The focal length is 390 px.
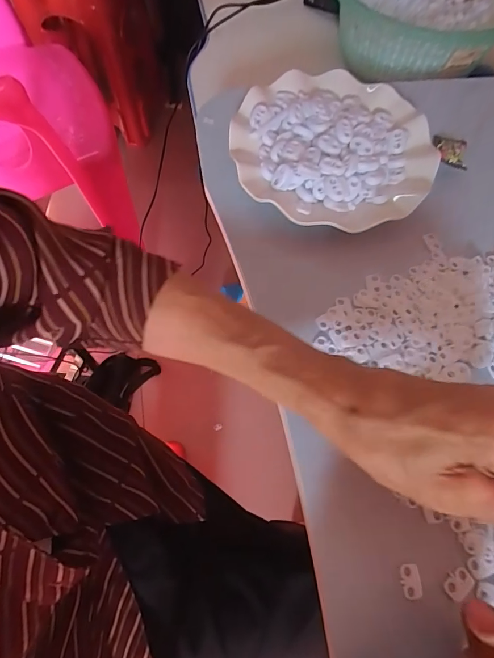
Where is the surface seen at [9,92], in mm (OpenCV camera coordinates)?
(-336, -336, 558)

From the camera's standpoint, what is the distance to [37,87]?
3.000ft

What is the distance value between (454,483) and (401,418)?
3.6cm

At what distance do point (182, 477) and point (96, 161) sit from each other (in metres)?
0.68

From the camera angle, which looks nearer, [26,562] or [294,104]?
[26,562]

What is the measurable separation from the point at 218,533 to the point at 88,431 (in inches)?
6.32

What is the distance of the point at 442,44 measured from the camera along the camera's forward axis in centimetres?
44.2

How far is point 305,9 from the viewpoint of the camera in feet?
1.97

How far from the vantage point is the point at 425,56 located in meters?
0.46

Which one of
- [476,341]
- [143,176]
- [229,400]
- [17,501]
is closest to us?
[17,501]

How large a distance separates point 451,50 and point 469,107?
67mm

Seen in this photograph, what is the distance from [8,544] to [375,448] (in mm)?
230

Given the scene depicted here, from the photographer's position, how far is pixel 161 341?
27.0 centimetres

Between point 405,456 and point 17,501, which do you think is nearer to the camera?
point 405,456

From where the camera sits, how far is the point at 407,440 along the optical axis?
181 millimetres

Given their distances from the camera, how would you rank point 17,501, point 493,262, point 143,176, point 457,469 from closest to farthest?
point 457,469 → point 17,501 → point 493,262 → point 143,176

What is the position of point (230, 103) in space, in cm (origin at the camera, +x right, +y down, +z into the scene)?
(-1.5, -21.2, 37.1)

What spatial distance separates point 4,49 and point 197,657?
120.0 centimetres

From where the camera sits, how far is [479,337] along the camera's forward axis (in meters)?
0.30

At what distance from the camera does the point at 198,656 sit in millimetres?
322

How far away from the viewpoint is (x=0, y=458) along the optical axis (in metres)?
0.27

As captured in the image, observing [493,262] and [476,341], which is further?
[493,262]

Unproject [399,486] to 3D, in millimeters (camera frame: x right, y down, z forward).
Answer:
(74, 76, 190)
